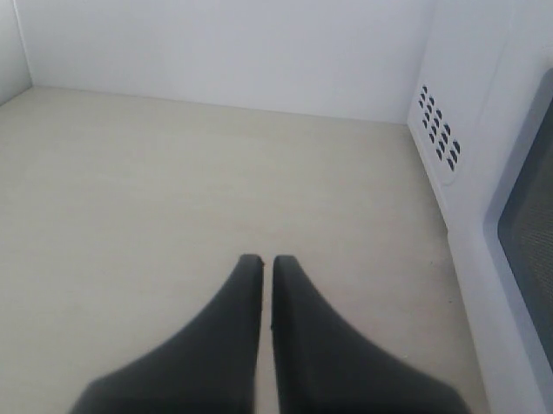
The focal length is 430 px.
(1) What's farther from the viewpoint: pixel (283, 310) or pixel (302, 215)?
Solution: pixel (302, 215)
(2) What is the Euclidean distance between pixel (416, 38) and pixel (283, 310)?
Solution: approximately 56.1 centimetres
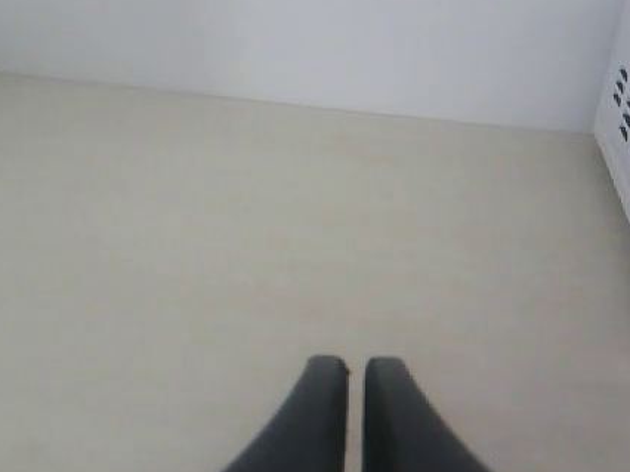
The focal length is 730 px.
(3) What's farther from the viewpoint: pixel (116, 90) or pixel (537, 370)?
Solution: pixel (116, 90)
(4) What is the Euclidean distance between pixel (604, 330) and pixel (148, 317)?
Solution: approximately 25.9 centimetres
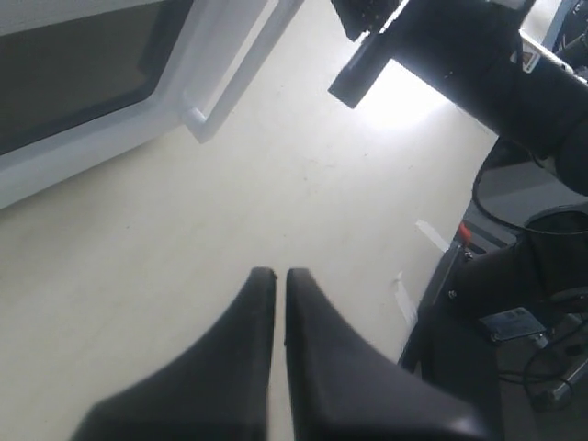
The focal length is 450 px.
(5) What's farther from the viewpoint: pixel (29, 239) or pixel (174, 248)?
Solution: pixel (174, 248)
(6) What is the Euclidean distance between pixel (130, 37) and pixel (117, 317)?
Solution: approximately 21.5 centimetres
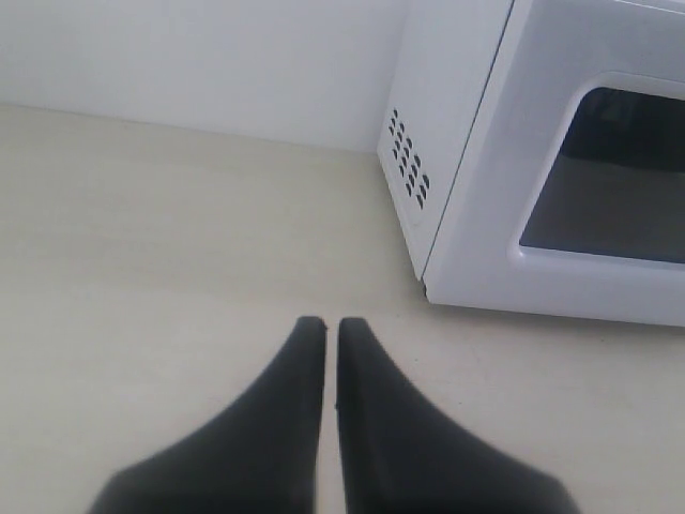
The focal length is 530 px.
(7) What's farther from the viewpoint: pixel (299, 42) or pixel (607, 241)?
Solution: pixel (299, 42)
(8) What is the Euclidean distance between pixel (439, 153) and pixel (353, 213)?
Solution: approximately 15.4 centimetres
